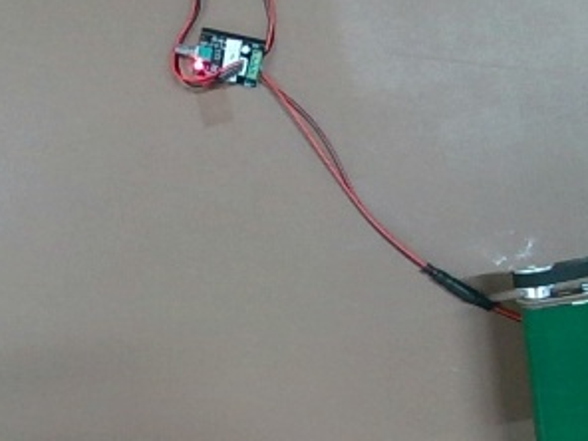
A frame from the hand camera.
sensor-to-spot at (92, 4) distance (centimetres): 58.5
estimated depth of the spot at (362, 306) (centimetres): 59.8
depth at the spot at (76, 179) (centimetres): 58.9
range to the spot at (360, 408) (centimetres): 60.0
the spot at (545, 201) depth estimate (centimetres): 59.8
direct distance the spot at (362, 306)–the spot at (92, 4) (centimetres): 30.8
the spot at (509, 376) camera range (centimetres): 60.2
